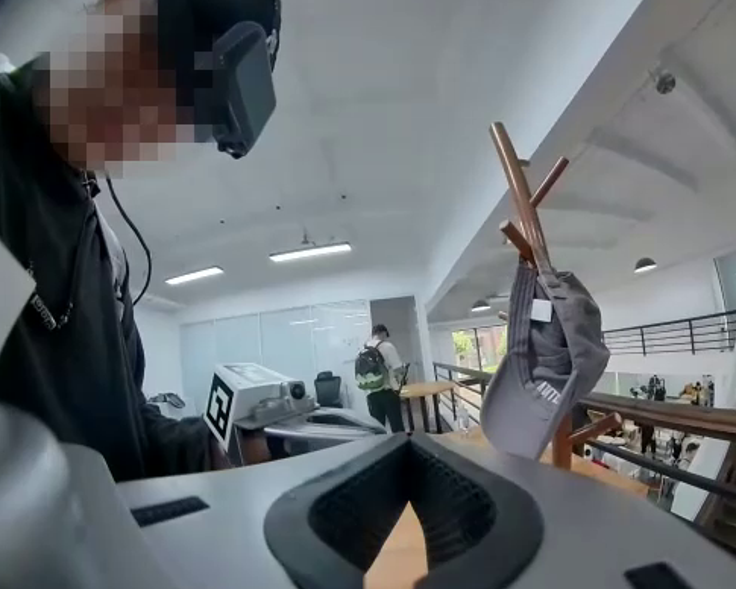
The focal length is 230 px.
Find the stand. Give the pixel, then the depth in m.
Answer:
(518, 185), 0.371 m

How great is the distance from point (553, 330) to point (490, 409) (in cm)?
15.5

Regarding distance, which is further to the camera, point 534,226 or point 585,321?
point 534,226

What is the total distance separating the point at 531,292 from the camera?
0.285 m

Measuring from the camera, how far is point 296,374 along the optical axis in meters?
3.935

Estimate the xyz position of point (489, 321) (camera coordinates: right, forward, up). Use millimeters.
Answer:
(2951, 5059, -604)

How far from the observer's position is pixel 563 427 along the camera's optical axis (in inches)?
10.54

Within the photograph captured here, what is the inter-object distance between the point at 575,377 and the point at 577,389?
19 millimetres

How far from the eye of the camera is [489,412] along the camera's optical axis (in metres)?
0.293

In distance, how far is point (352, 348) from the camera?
398.1 centimetres

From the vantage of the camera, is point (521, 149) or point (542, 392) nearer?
point (542, 392)

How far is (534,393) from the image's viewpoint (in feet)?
0.808

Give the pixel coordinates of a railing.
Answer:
(730, 425)

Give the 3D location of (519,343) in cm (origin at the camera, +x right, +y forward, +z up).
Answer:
(22.1, 28.4, -6.9)

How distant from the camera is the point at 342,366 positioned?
12.836ft

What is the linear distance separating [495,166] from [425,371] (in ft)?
11.762

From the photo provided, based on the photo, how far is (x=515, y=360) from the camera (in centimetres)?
28.5

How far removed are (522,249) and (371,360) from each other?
2.440 m
